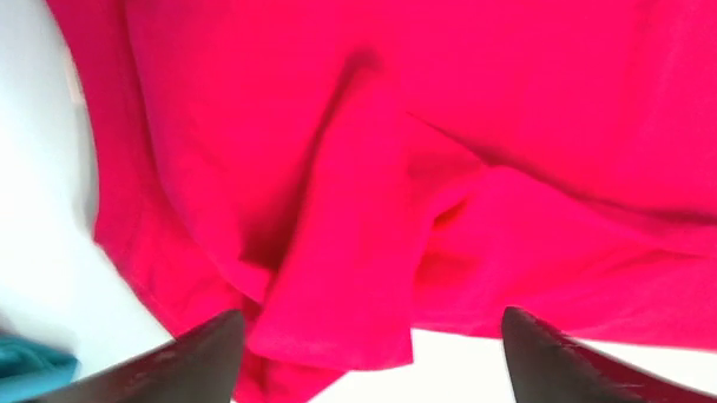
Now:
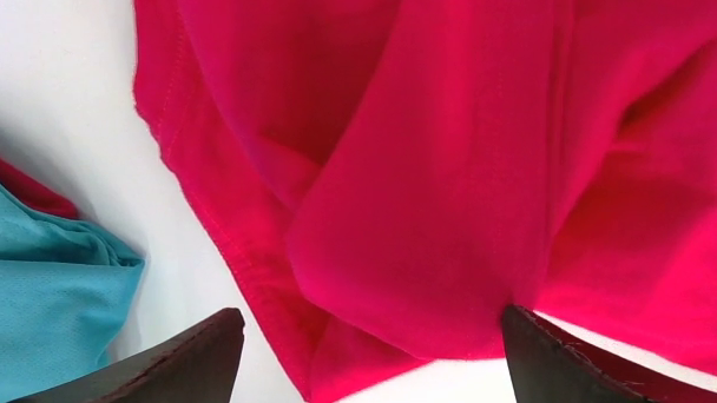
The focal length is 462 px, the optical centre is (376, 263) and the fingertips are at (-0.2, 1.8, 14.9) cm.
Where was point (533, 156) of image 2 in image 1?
[402, 253]
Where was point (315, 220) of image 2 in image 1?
[282, 309]
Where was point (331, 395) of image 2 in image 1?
out of view
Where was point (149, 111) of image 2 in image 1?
[111, 244]
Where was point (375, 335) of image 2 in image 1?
[317, 366]
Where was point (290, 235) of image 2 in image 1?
[262, 318]
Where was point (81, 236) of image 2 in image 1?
[11, 353]
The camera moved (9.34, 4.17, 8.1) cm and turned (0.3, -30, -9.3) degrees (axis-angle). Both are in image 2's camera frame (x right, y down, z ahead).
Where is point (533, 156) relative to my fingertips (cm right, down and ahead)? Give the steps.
Match in image 1: (402, 253)
Lens distortion: small
Without the rotation = (402, 253) rotated by (-0.3, 30, 9.3) degrees = (679, 282)
Disparity in x = 679 − 533 = 146 px
Pixels from centre = 679 − 376 = 303 px
Depth = (focal length × move right − pixels from centre × move ahead) ÷ disparity = (462 × 9.34 − 303 × 8.1) ÷ 146 = (4315.08 − 2454.3) ÷ 146 = 1860.78 ÷ 146 = 12.7 cm
Right of the camera = (x − centre x) × depth ÷ focal length = (533 − 376) × 12.7 ÷ 462 = 4.3 cm
Down from the camera = (y − centre y) × depth ÷ focal length = (156 − 263) × 12.7 ÷ 462 = -2.9 cm
From the fingertips = (right, down, depth) − fingertips = (4.3, -2.9, 12.7) − (-0.2, 1.8, 14.9) = (4.5, -4.7, -2.2) cm
Would closing now pinch that exact spot? no
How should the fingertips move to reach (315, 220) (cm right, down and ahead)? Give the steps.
Match in image 1: (282, 309)
Lens distortion: small
Without the rotation = (282, 309) rotated by (-0.3, 30, 9.3) degrees = (523, 317)
Disparity in x = 523 − 315 = 208 px
Pixels from centre = 523 − 376 = 147 px
Depth = (focal length × move right − pixels from centre × move ahead) ÷ disparity = (462 × 9.34 − 147 × 8.1) ÷ 208 = (4315.08 − 1190.7) ÷ 208 = 3124.38 ÷ 208 = 15.0 cm
Right of the camera = (x − centre x) × depth ÷ focal length = (315 − 376) × 15.0 ÷ 462 = -2.0 cm
Down from the camera = (y − centre y) × depth ÷ focal length = (220 − 263) × 15.0 ÷ 462 = -1.4 cm
From the fingertips = (right, down, depth) − fingertips = (-2.0, -1.4, 15.0) − (-0.2, 1.8, 14.9) = (-1.8, -3.2, 0.1) cm
Would closing now pinch that exact spot? no
